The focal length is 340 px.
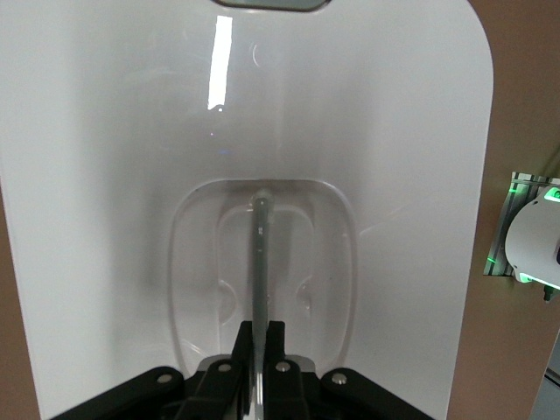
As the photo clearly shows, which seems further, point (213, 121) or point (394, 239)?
point (394, 239)

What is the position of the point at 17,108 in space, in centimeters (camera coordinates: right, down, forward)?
(-10.7, -4.2, 13.5)

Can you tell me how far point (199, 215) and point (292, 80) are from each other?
81 millimetres

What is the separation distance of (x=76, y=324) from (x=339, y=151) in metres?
0.158

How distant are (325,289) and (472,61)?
0.451 feet

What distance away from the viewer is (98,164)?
156 mm

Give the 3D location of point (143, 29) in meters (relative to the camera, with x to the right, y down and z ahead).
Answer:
(-0.060, -0.079, 0.144)

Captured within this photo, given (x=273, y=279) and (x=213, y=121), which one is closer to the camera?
(x=213, y=121)

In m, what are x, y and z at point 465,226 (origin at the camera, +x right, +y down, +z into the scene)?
(0.104, 0.007, 0.192)

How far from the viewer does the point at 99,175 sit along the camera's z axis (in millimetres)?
158

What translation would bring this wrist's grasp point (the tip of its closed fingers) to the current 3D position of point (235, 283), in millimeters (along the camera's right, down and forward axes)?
(-14, -26, 14)

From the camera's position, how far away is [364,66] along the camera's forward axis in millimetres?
164

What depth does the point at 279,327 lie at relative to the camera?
153 millimetres

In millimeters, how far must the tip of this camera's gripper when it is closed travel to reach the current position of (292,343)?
31

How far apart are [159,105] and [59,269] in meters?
0.090

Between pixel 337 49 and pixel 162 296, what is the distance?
0.152 m

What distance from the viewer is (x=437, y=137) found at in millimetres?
177

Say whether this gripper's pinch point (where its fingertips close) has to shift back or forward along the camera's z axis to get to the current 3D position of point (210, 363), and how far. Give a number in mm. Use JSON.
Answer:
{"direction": "back", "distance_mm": 31}

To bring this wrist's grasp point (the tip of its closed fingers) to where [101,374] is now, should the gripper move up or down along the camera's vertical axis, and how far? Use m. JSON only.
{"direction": "down", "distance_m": 0.020}

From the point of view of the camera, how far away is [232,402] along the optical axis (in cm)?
10.1

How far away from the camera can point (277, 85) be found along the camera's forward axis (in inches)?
6.39

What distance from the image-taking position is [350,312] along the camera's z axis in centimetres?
19.6

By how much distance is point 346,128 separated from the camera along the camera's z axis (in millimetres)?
173

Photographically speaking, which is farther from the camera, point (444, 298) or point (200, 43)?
point (444, 298)

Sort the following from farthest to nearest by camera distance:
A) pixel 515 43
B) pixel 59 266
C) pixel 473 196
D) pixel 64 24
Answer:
pixel 515 43
pixel 473 196
pixel 59 266
pixel 64 24

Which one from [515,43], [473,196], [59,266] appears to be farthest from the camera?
[515,43]

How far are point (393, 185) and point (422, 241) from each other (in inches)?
1.47
